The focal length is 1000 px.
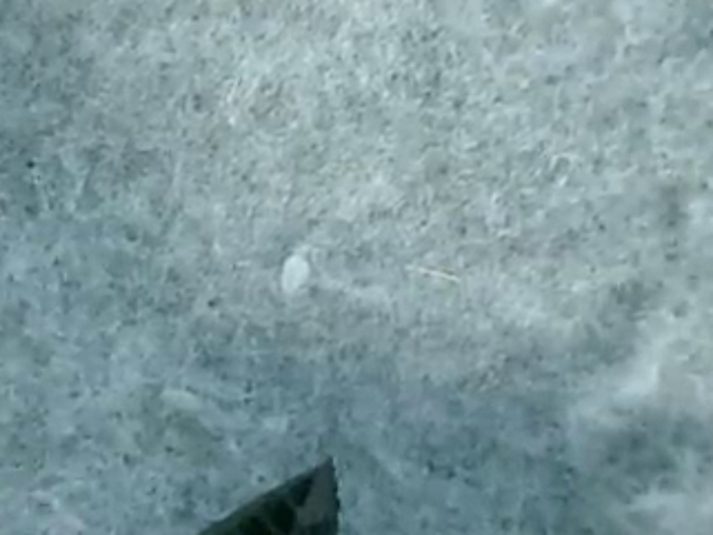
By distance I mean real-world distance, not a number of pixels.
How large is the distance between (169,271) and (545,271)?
0.185 feet

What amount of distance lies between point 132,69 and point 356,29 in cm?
3.6

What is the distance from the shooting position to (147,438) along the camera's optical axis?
14.9 centimetres

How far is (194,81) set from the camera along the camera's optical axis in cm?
15.9

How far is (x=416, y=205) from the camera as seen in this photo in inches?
5.76

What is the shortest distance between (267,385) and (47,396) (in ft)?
0.116

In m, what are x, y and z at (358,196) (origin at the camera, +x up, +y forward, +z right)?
(0.010, 0.149, 0.000)

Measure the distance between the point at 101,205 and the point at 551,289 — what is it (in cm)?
7.1

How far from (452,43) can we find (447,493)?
0.065 m

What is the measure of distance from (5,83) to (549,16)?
0.087 m

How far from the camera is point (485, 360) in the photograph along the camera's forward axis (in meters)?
0.140

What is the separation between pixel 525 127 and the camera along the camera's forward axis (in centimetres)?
14.5

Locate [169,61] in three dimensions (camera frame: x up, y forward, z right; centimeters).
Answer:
(3.2, 16.0, -2.9)

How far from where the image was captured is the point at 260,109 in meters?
0.155

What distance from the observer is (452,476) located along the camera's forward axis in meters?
0.138

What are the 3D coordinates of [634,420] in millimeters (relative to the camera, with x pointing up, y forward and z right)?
(-21, 133, 37)

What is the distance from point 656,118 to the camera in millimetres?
141

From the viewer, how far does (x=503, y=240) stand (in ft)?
0.467
